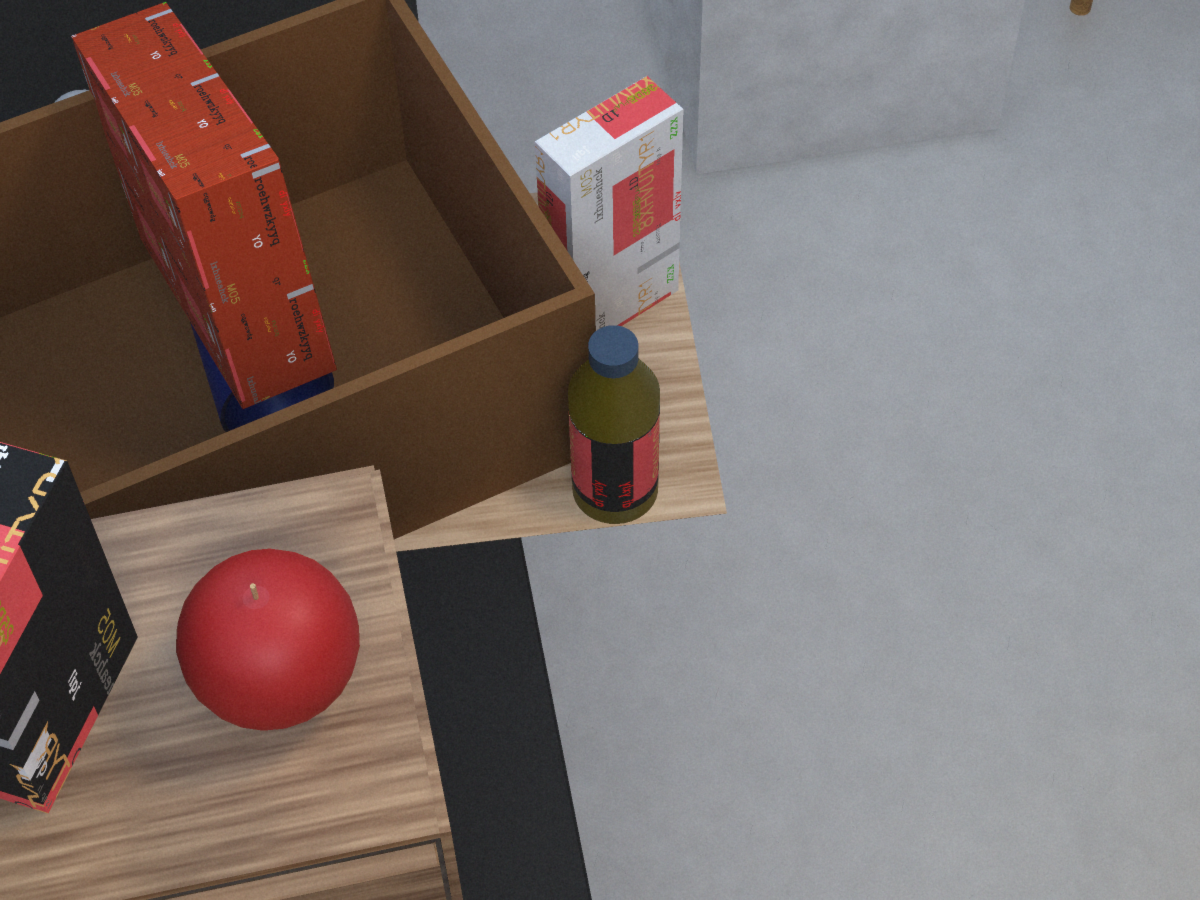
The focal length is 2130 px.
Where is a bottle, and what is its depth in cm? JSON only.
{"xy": [614, 429], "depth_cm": 129.9}
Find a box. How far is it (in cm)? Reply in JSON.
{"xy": [207, 203], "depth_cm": 121.9}
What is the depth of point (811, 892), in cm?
214.7
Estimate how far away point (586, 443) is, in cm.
132.2
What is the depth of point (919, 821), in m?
2.188
